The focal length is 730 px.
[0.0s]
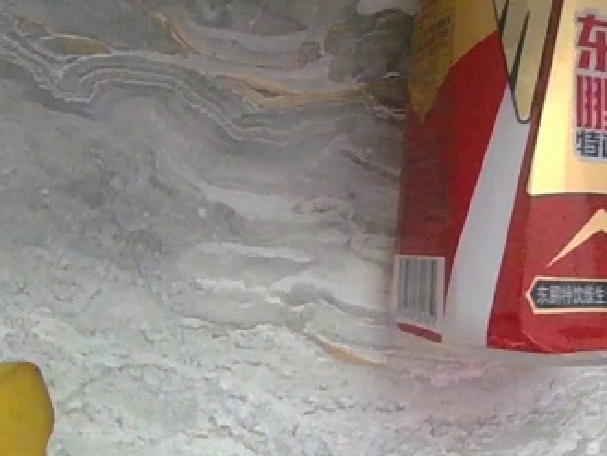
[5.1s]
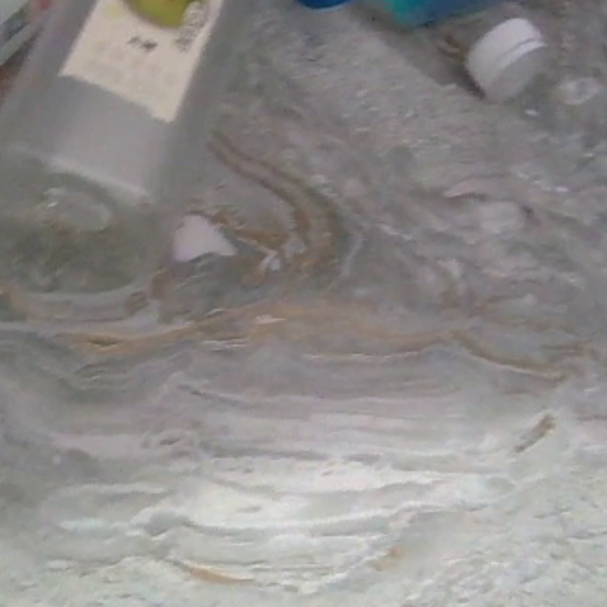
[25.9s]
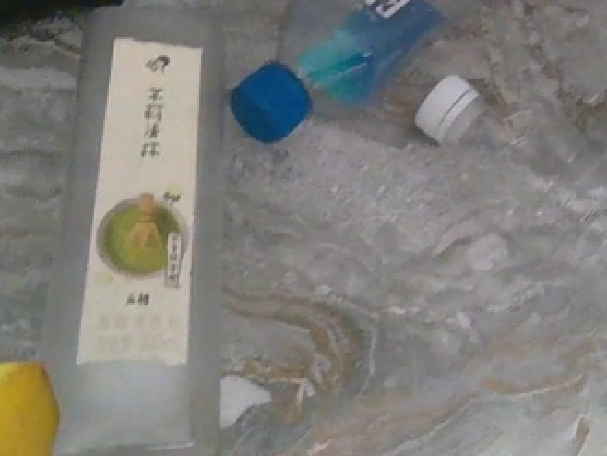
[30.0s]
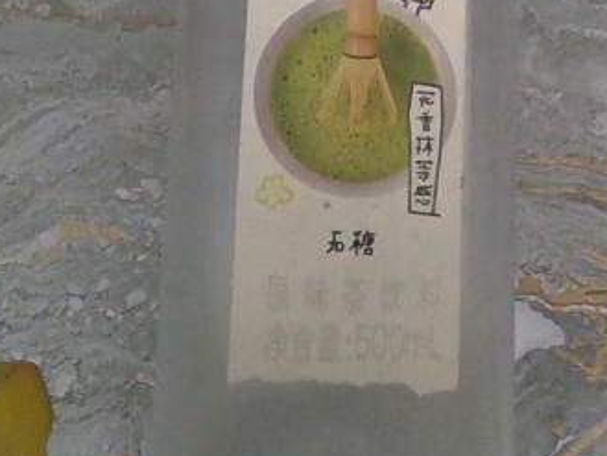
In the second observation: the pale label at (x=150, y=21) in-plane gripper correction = left by 44 mm, then up by 54 mm
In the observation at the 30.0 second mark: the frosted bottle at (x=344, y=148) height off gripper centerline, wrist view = up by 24 mm
